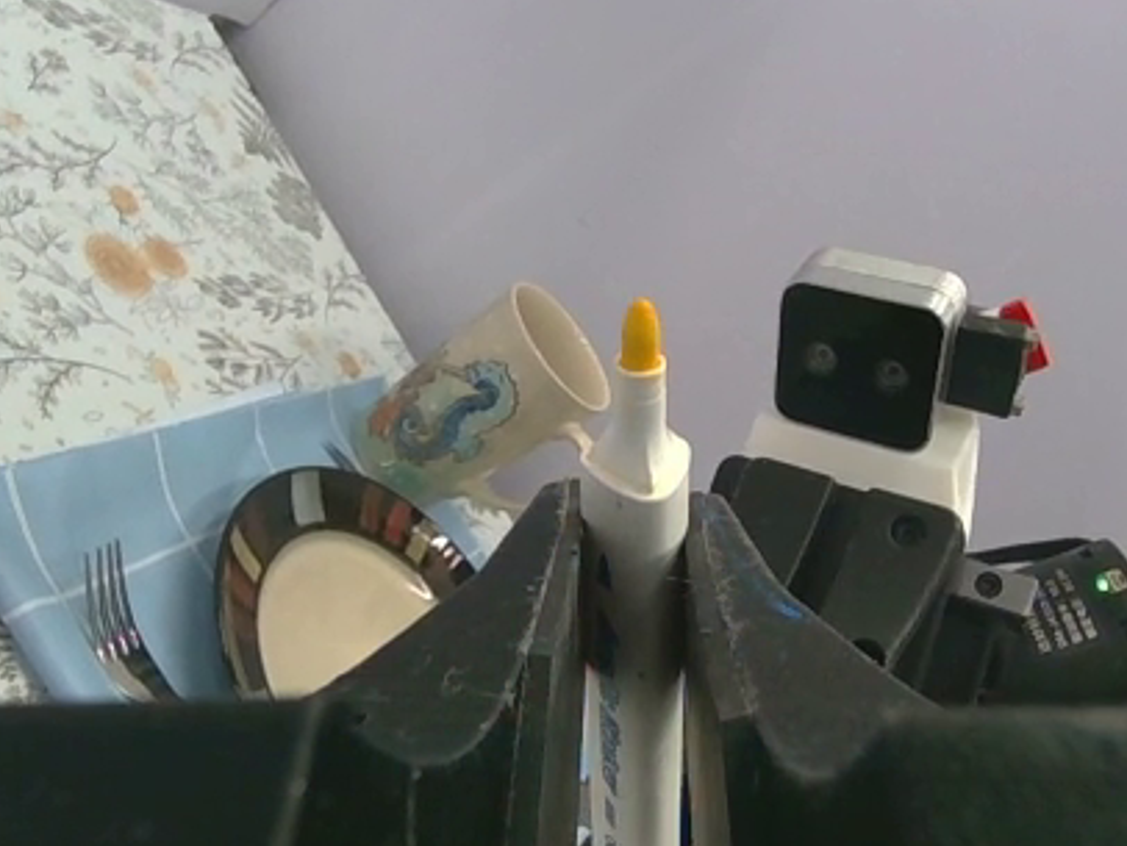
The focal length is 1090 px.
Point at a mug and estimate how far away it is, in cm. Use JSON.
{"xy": [514, 386], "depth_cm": 62.3}
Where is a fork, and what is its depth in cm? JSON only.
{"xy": [120, 650], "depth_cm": 43.0}
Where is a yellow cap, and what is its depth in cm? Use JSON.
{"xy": [639, 359], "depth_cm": 11.2}
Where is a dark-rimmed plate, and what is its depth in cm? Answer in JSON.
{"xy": [298, 500], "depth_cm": 54.9}
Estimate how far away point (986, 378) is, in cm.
26.1
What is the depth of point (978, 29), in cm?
72.8
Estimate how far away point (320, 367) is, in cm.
68.7
